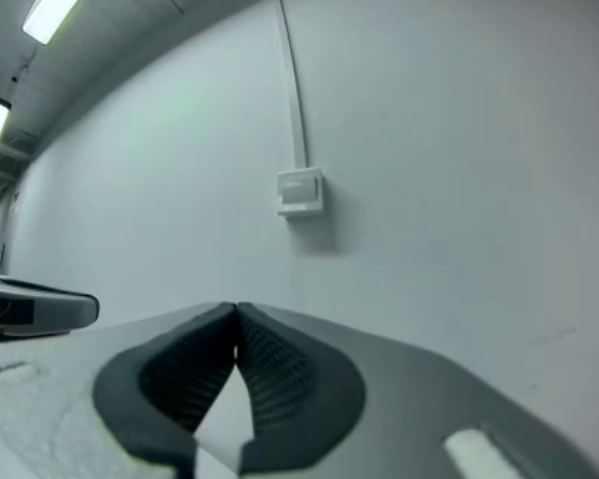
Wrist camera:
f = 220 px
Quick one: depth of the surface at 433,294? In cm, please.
The camera is 39.1 cm from the surface at 433,294.
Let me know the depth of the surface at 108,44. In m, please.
I'd say 0.763 m.
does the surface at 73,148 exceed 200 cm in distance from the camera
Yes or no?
No
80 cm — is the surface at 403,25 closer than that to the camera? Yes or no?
Yes
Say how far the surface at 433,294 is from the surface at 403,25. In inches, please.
They're about 26.4 in apart.
